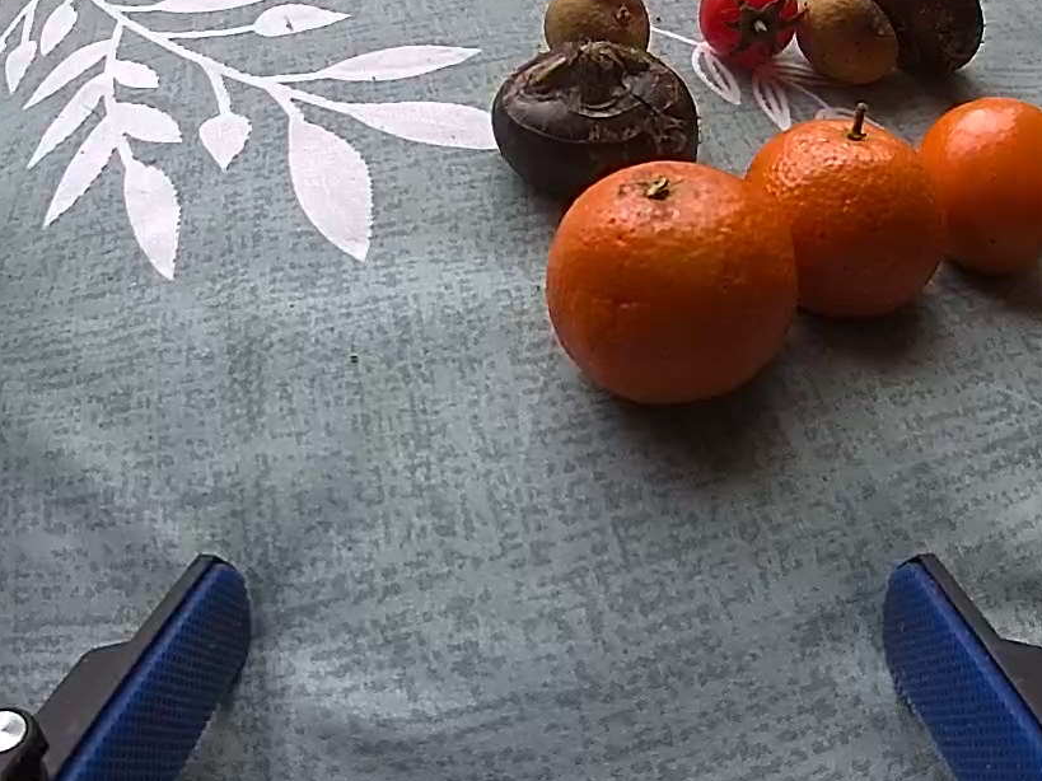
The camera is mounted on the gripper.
To fit around the mandarin near (671, 262), the fingers should spread 4 cm.
Comparing the dark oval fruit near (585, 112) and the mandarin near (671, 262), the more distant object is the dark oval fruit.
